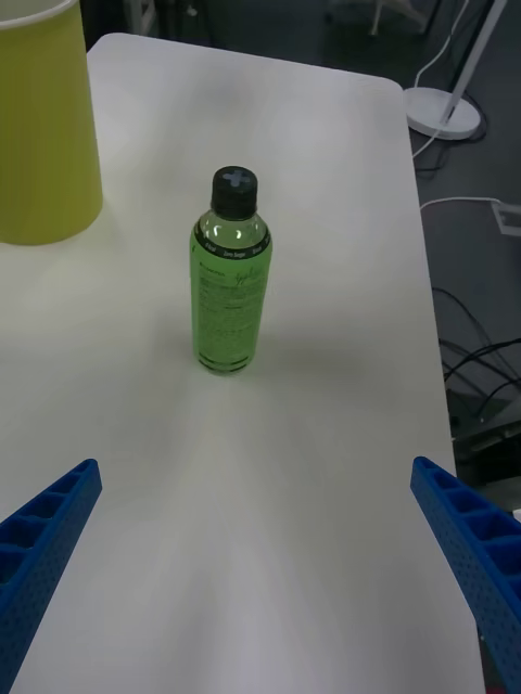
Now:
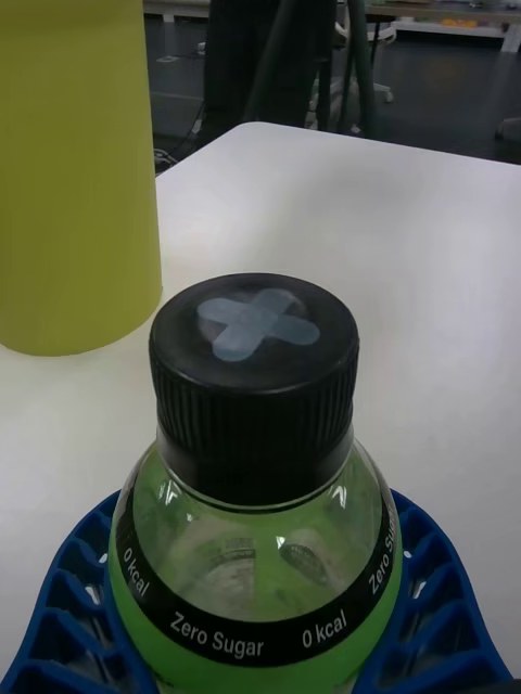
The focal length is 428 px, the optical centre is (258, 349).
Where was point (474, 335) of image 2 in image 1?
[308, 196]
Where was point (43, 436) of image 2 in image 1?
[69, 287]
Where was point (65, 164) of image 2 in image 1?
[60, 109]
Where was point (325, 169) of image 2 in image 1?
[190, 81]
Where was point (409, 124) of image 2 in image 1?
[245, 4]
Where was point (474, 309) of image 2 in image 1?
[307, 180]
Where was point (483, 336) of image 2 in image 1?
[313, 196]
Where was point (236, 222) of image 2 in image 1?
[135, 134]
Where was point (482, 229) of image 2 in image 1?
[309, 124]
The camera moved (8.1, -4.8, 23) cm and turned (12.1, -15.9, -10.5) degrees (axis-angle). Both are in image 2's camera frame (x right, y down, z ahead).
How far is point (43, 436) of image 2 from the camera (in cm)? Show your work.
Match in image 1: (69, 287)
Lens distortion: small
Corrected for the turn = (69, 287) rotated by (-12.1, 15.9, 10.5) degrees = (205, 359)
Disparity in x = 205 − 43 = 162 px
Pixels from centre = 205 − 258 = -53 px
Depth = (focal length × move right − pixels from centre × move ahead) / disparity = (428 × 8.1 − (-53) × 23) / 162 = (3466.8 − (-1219)) / 162 = 4685.8 / 162 = 28.9 cm
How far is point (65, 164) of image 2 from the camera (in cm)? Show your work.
Match in image 1: (60, 109)
Lens distortion: small
Corrected for the turn = (60, 109) rotated by (-12.1, 15.9, 10.5) degrees = (233, 212)
Disparity in x = 233 − 65 = 168 px
Pixels from centre = 233 − 258 = -25 px
Depth = (focal length × move right − pixels from centre × move ahead) / disparity = (428 × 8.1 − (-25) × 23) / 168 = (3466.8 − (-575)) / 168 = 4041.8 / 168 = 24.1 cm
